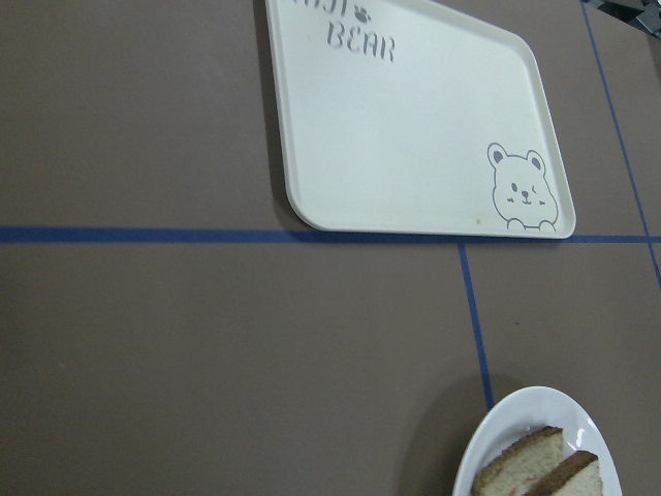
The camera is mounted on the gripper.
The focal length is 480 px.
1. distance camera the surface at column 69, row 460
Roughly 25.6cm.
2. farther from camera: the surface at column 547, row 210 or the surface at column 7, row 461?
I'd go with the surface at column 547, row 210.
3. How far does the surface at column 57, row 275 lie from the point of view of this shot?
The surface at column 57, row 275 sits about 27.4cm away.
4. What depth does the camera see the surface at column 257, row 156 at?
36.5cm.
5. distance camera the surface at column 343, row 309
Roughly 37.3cm from the viewpoint.
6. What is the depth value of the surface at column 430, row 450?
Roughly 38.5cm.
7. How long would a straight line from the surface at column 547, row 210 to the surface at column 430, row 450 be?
My estimate is 31.8cm.
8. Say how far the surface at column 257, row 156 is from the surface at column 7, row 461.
My estimate is 24.2cm.
